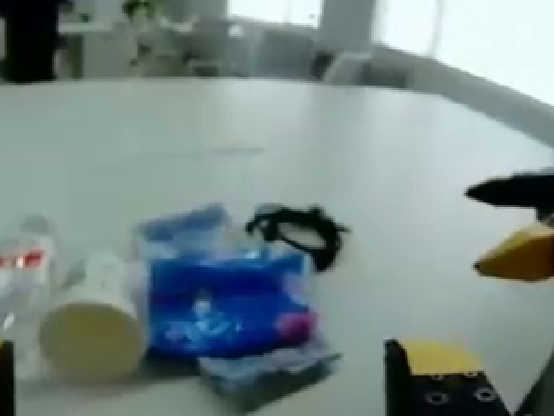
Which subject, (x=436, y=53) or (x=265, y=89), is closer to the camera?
(x=265, y=89)

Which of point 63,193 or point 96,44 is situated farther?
point 96,44

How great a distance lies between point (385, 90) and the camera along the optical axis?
1691 millimetres

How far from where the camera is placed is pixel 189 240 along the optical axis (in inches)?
14.74

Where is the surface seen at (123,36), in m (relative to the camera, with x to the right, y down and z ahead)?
(-1.261, -1.459, 2.822)

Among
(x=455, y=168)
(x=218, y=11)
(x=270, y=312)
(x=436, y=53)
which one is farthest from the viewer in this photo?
(x=218, y=11)

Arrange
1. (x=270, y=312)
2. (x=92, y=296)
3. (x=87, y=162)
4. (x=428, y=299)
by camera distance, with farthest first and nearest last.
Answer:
(x=87, y=162)
(x=428, y=299)
(x=270, y=312)
(x=92, y=296)

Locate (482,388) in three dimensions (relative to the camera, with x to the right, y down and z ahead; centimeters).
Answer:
(5.8, 4.8, 8.4)

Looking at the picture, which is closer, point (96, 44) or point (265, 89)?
point (265, 89)

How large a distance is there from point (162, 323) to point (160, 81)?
0.987m

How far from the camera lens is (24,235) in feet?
0.851

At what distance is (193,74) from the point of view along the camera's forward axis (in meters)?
2.726

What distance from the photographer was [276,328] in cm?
27.8

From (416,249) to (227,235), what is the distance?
0.248m

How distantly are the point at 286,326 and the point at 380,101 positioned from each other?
1.272 metres

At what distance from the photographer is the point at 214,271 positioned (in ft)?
0.937

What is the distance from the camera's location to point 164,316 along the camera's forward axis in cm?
26.1

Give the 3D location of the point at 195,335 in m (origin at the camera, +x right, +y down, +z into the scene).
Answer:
(-0.055, 0.091, 0.257)

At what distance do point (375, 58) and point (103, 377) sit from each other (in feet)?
10.194

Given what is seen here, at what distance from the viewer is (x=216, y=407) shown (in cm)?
23.5

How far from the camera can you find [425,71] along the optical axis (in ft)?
8.384

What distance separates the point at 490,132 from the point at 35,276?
5.285 feet

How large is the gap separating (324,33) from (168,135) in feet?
9.996
